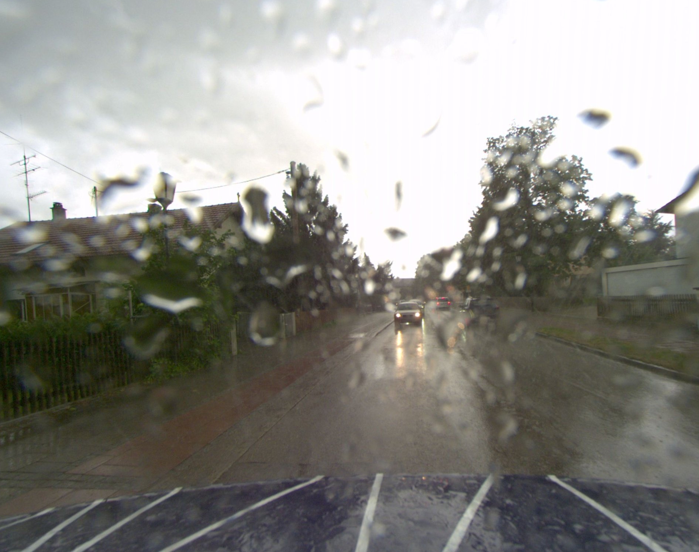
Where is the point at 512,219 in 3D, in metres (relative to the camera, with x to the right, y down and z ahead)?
(14.12, -4.80, 28.05)

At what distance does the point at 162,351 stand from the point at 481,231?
32.8 m

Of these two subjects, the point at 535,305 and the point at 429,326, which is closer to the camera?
the point at 429,326

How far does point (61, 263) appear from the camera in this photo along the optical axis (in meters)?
16.3

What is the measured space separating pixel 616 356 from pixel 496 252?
71.9ft

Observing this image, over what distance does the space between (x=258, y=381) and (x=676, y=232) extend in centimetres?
2986

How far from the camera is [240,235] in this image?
21.7 metres

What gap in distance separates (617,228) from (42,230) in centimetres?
3866

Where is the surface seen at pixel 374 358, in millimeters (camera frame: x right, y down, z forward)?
(777, 2390, 9477)

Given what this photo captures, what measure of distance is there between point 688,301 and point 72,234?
2735cm

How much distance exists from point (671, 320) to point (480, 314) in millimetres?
6956

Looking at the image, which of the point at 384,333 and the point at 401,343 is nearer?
the point at 401,343

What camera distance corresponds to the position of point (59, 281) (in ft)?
55.8

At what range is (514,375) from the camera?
6578mm

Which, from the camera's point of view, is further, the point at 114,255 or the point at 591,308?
the point at 591,308

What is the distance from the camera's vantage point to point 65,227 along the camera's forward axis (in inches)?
824

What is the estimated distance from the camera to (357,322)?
81.2 ft

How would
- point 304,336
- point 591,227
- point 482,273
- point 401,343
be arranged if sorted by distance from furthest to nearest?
point 482,273
point 591,227
point 304,336
point 401,343

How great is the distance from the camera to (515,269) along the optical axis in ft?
106

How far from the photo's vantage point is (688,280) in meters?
17.0

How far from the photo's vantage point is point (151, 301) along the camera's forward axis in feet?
24.9

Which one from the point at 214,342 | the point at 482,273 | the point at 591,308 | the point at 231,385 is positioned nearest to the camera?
the point at 231,385

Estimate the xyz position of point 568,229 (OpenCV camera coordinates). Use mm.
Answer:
(17500, -3653, 25540)
